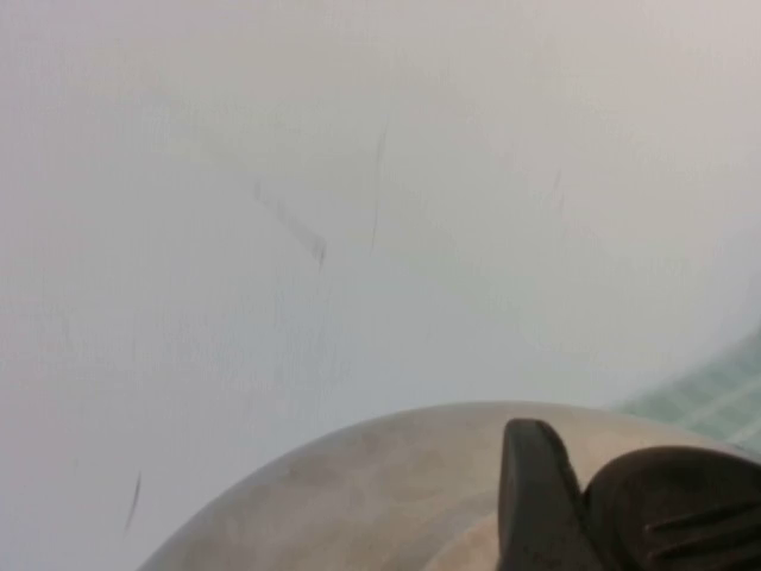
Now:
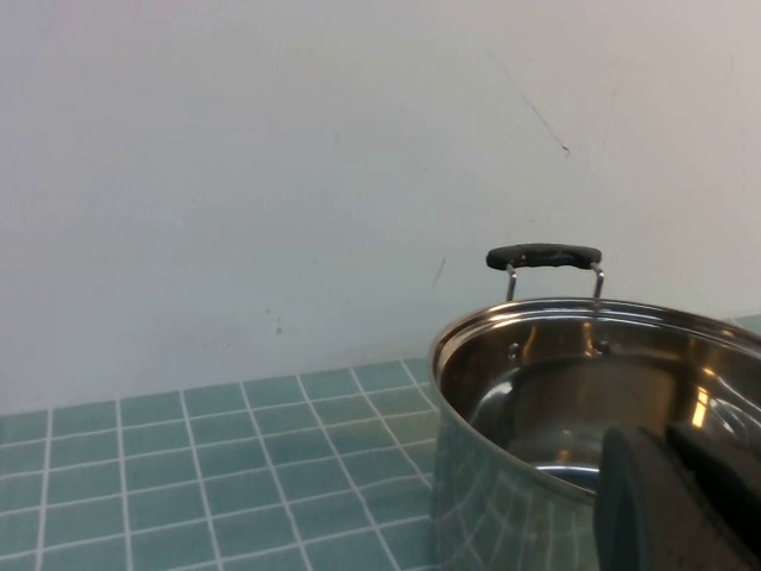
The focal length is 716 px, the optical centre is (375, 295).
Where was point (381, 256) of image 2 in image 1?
[37, 505]
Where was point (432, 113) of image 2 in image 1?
[95, 261]
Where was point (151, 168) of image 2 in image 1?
out of view
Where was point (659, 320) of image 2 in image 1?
out of view
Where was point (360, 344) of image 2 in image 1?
out of view
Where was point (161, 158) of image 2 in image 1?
out of view
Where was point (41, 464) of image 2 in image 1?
out of view
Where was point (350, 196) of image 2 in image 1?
out of view
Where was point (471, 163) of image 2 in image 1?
[184, 327]
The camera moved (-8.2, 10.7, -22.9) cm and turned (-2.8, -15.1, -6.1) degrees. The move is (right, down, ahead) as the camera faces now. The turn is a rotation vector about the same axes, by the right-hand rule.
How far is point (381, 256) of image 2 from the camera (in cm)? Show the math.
Same point in image 1: (37, 505)
Lens distortion: small
With the camera's turn undone = (37, 505) rotated by (2.8, 15.1, 6.1) degrees = (233, 428)
Parallax in y = 428 − 256 = 172 px
Pixels from centre = 428 − 295 = 133 px
Depth = (focal length × move down − pixels from centre × move ahead) / parallax = (716 × 10.7 − 133 × (-22.9)) / 172 = (7661.2 − (-3045.7)) / 172 = 10706.9 / 172 = 62.2 cm
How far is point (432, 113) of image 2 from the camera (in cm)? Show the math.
Same point in image 1: (95, 261)
Lens distortion: small
With the camera's turn undone = (95, 261) rotated by (2.8, 15.1, 6.1) degrees = (302, 211)
Parallax in x = 302 − 432 = -130 px
Pixels from centre = 302 − 375 = -73 px
Depth = (focal length × move right − pixels from centre × move ahead) / parallax = (716 × (-8.2) − (-73) × (-22.9)) / (-130) = (-5871.2 − 1671.7) / (-130) = -7542.9 / (-130) = 58.0 cm
